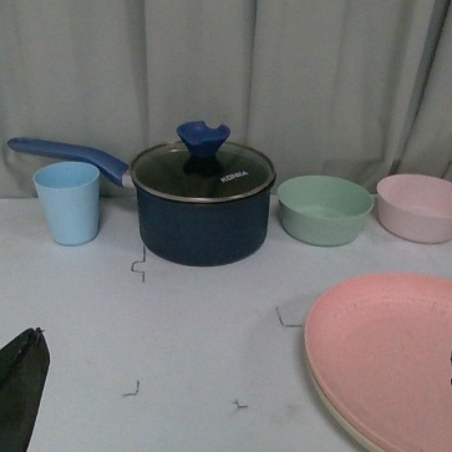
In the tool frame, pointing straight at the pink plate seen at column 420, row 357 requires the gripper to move down.
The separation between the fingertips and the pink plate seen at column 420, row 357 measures 394 mm.
